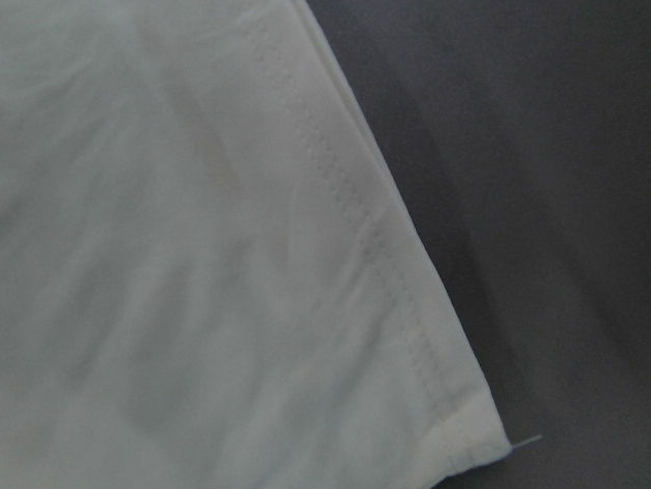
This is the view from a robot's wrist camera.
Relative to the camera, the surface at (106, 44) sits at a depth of 16 centimeters.
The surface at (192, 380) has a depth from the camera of 17 centimeters.
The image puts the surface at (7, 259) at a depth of 17 centimeters.
